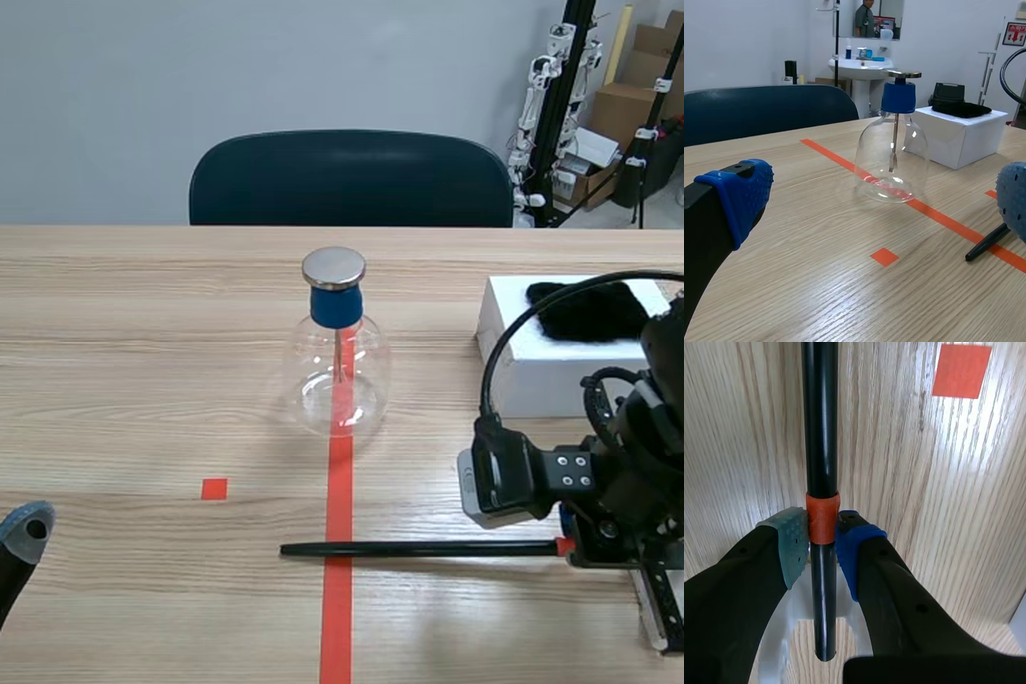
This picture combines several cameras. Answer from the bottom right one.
which of the point at x=951, y=441 and the rod @ x=820, y=421 does the camera see from farther away
Tell me briefly.
=> the point at x=951, y=441
From the camera, how far is the point at x=949, y=455 (cm)? Tell me briefly.
=> Looks like 13 cm.
How far away from the viewer does the point at x=1000, y=461 sit (cm)? Tell me briefly.
=> Estimated at 13 cm.
Which is closer to where the photo was taken from, the point at x=992, y=533 or the point at x=821, y=362? Answer in a sentence.
=> The nearer one is the point at x=821, y=362.
Estimate how far from the lens the point at x=972, y=488 is. (Unit: cm) Tell me briefly.
=> 14 cm, roughly.
